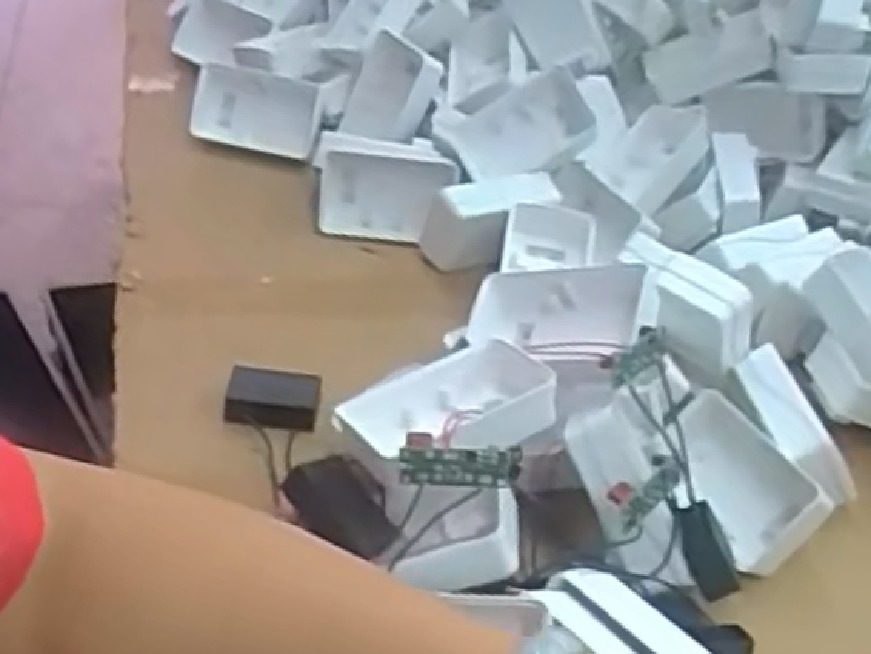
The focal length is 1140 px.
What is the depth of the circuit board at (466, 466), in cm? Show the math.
Opposite edges: (399, 466), (521, 469)
Actual size ~ 5.0 cm
Size in the image = sqrt((521 - 399)**2 + (469 - 466)**2) = 122 px
Depth = focal length * actual size / size in the image = 1140 * 5.0 / 122 = 46.7 cm
